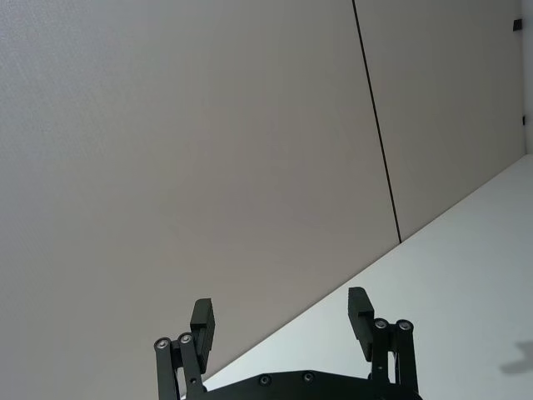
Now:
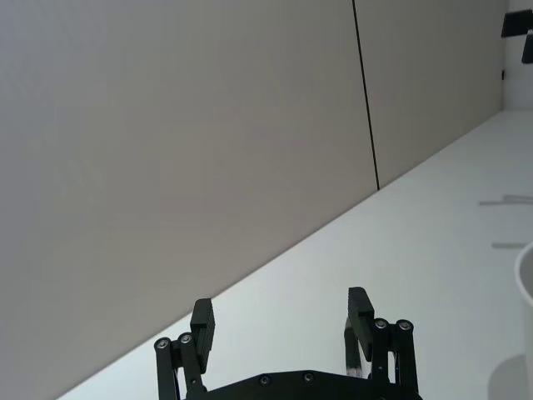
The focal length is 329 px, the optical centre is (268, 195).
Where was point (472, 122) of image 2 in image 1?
[495, 167]
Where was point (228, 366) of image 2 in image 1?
out of view
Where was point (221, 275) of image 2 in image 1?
[241, 338]
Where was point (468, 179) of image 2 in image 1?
[493, 232]
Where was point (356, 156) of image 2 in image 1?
[375, 211]
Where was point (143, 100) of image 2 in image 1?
[166, 175]
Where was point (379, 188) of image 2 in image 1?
[401, 241]
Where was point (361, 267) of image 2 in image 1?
hidden
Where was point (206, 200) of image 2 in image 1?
[225, 264]
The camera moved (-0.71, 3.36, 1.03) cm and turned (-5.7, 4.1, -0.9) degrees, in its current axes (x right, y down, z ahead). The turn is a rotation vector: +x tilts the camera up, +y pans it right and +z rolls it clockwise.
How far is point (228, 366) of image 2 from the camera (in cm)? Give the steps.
Same point in image 1: out of view, so can't triangulate
Depth by eye ≈ 28.8 cm
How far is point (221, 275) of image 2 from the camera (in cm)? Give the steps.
Same point in image 1: (241, 338)
Lens distortion: small
With the camera's turn undone = (241, 338) rotated by (5.7, -4.1, 0.9) degrees = (217, 301)
Disparity in y = 301 - 275 = 26 px
Pixels from centre = 301 - 195 = 106 px
Depth = (focal length · move down - pixels from centre · move ahead) / disparity = (329 · 3.36 - 106 · 1.03) / 26 = (1105.44 - 109.18) / 26 = 996.26 / 26 = 38.3 cm
